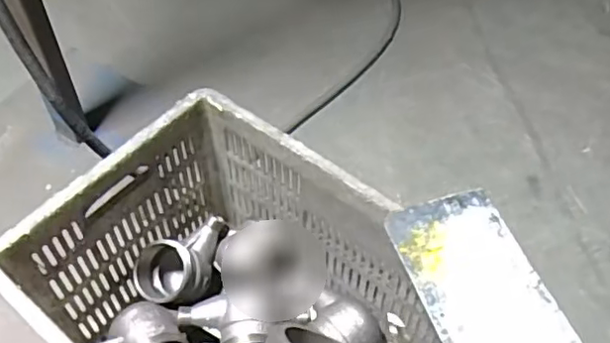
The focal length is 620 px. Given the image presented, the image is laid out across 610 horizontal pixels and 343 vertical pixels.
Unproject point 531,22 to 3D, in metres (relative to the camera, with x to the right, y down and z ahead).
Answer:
(0.438, -0.289, 1.196)

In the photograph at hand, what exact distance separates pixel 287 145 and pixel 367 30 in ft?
1.82

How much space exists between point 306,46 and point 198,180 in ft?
1.41

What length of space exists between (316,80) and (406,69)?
165mm

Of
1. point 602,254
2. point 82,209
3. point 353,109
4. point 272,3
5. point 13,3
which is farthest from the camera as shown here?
point 272,3

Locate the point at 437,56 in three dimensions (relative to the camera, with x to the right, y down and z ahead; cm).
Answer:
(24.4, -21.3, 113.9)

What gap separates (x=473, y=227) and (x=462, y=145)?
0.41 m

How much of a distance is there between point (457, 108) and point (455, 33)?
0.19 metres

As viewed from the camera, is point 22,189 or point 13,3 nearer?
point 13,3

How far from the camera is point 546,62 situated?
115.8 centimetres

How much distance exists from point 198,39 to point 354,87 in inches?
11.98

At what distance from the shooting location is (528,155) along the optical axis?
40.06 inches

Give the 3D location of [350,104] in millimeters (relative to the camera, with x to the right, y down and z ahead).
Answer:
(77, -115, 1062)

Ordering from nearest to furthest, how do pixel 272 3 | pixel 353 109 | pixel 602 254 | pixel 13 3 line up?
pixel 13 3 → pixel 602 254 → pixel 353 109 → pixel 272 3

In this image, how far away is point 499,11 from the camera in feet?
3.93

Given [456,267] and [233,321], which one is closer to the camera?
[456,267]

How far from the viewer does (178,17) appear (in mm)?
1165

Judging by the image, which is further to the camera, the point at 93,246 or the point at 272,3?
the point at 272,3

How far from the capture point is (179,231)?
845 mm

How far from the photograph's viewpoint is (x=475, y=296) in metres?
0.58

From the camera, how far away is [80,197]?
651mm

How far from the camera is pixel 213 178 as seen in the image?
84.1 centimetres

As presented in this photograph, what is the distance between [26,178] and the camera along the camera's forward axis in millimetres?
980
